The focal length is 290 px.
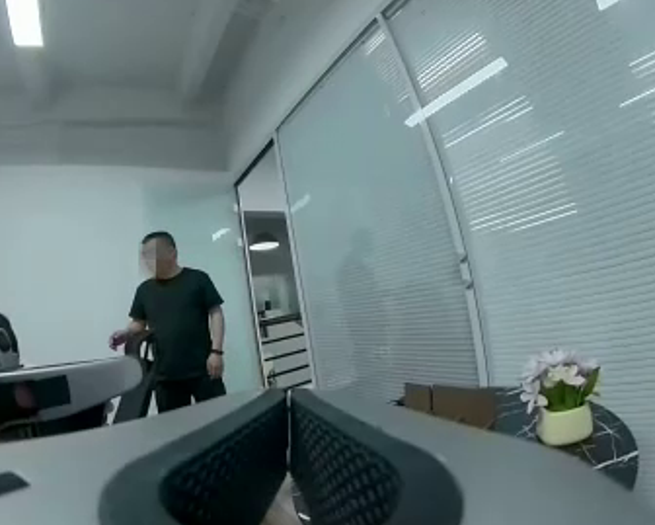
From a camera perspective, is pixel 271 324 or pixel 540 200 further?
pixel 271 324

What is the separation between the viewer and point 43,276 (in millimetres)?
1730

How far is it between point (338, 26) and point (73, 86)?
275.8 cm

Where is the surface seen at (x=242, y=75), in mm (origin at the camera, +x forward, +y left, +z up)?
(2426, 775, 1800)

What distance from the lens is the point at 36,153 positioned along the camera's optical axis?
5.827 feet

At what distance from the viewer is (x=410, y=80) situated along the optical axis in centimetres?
112.9

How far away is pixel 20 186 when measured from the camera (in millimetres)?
1677

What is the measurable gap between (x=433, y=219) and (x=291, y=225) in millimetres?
1055

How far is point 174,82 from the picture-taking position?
2541 mm

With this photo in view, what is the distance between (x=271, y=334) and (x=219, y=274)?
87.5 cm

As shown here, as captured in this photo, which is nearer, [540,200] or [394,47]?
[540,200]

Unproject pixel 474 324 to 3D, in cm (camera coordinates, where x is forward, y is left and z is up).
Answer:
(101.5, -52.9, -22.4)

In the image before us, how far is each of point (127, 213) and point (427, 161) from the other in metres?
2.389

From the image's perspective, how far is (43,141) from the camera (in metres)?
1.828

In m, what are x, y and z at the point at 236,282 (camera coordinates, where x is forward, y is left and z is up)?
(2.631, 0.834, -0.186)

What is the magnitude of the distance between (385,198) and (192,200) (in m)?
1.968

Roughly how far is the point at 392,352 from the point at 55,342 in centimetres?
244.9

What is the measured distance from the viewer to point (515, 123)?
84.8 cm

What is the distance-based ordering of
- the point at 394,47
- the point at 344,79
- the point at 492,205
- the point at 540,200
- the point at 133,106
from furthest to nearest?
the point at 133,106 > the point at 344,79 > the point at 394,47 > the point at 492,205 > the point at 540,200

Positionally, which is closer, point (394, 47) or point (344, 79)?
point (394, 47)

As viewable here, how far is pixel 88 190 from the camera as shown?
2022mm

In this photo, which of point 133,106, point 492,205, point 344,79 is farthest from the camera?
point 133,106

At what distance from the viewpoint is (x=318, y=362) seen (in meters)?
1.830
